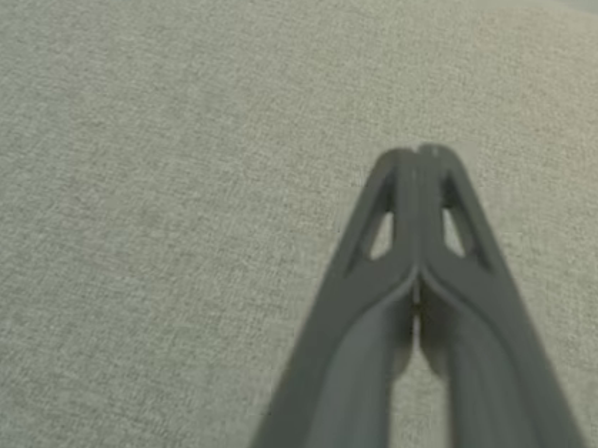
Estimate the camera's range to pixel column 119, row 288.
I'd estimate 23.2 centimetres.
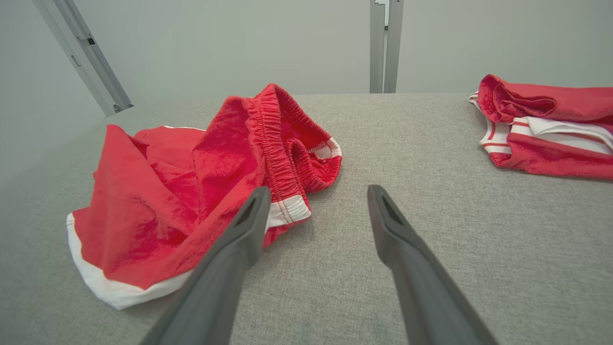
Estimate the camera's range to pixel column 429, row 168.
I'd estimate 24.5 centimetres.
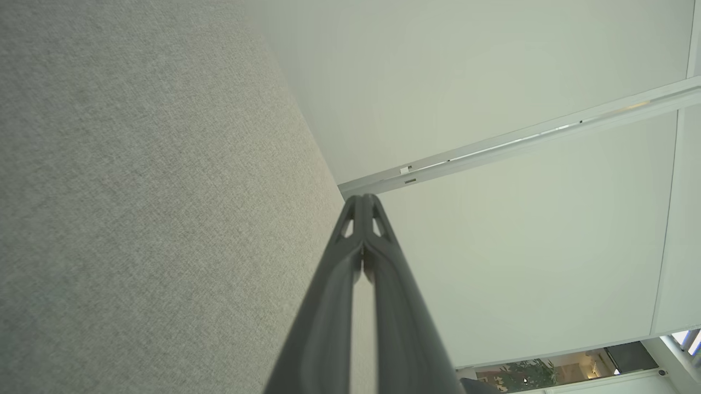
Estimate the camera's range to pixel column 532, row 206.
I'd estimate 74.8 centimetres.
